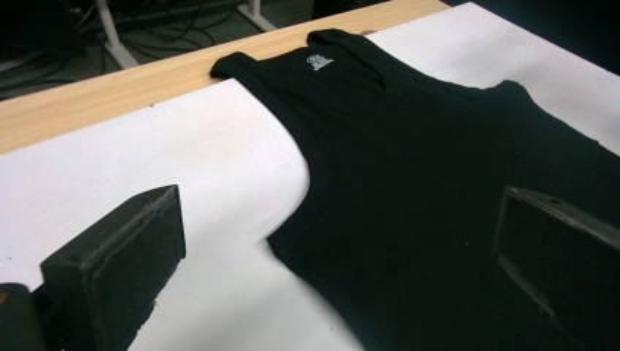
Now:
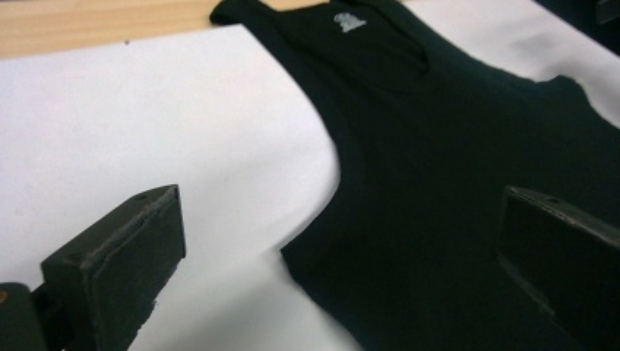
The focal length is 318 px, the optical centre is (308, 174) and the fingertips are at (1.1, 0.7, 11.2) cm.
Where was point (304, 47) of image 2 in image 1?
[282, 89]
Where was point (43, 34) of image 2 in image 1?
[93, 106]
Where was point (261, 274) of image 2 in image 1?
[253, 257]
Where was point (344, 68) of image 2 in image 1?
[314, 101]
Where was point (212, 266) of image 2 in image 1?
[211, 264]
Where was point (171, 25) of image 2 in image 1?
[181, 84]
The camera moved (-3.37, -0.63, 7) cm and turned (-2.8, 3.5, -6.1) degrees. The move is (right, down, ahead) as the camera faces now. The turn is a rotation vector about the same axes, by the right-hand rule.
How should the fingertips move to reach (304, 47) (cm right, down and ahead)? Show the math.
Match in image 1: (282, 89)
Lens distortion: small
With the camera's turn undone = (282, 89) rotated by (2.8, -3.5, 6.1) degrees = (272, 68)
Disparity in x = 272 − 304 = -32 px
Pixels from centre = 272 − 308 = -36 px
Depth = (focal length × move right − pixels from centre × move ahead) / disparity = (318 × (-3.37) − (-36) × 7) / (-32) = (-1071.66 − (-252)) / (-32) = -819.66 / (-32) = 25.6 cm
Right of the camera = (x − centre x) × depth / focal length = (304 − 308) × 25.6 / 318 = -0.3 cm
Down from the camera = (y − centre y) × depth / focal length = (47 − 174) × 25.6 / 318 = -10.2 cm
Offset = (right, down, depth) − fingertips = (-0.3, -10.2, 25.6) − (1.1, 0.7, 11.2) = (-1.4, -10.9, 14.4) cm
Is that point where the fingertips would close? no
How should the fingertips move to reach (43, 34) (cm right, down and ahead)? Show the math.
Match in image 1: (93, 106)
Lens distortion: small
With the camera's turn undone = (93, 106) rotated by (2.8, -3.5, 6.1) degrees = (70, 61)
Disparity in x = 70 − 43 = 27 px
Pixels from centre = 70 − 308 = -238 px
Depth = (focal length × move right − pixels from centre × move ahead) / disparity = (318 × (-3.37) − (-238) × 7) / 27 = (-1071.66 − (-1666)) / 27 = 594.34 / 27 = 22.0 cm
Right of the camera ≈ -18.5 cm
Down from the camera ≈ -9.8 cm
Offset = (right, down, depth) − fingertips = (-18.5, -9.8, 22.0) − (1.1, 0.7, 11.2) = (-19.6, -10.5, 10.8) cm
Is that point where the fingertips would close? no
